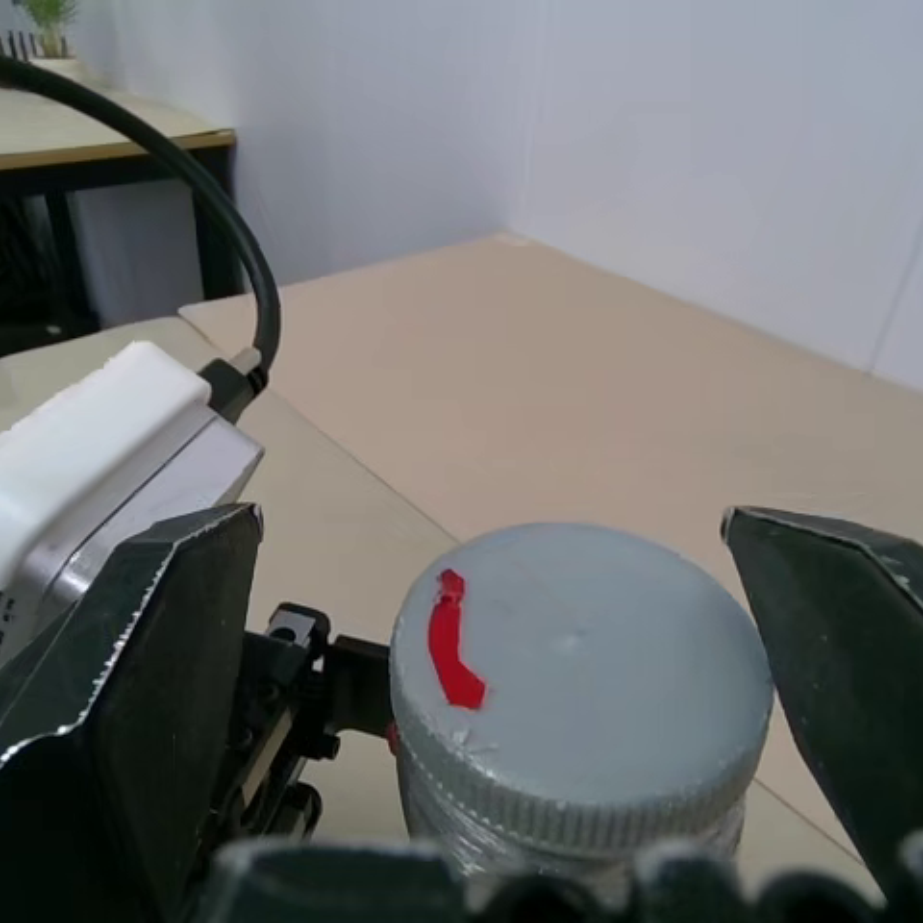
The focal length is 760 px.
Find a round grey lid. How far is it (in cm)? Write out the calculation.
Position in the image: (616, 735)
Edge pixels: (393, 688), (770, 688)
Span in the image = 770 - 393 = 377 px
Real span ≈ 4.3 cm
Depth = focal length × real span / span in the image = 760 × 4.3 / 377 = 8.7 cm
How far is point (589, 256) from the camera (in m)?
0.781
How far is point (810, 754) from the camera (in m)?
0.079
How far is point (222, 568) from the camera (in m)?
0.083
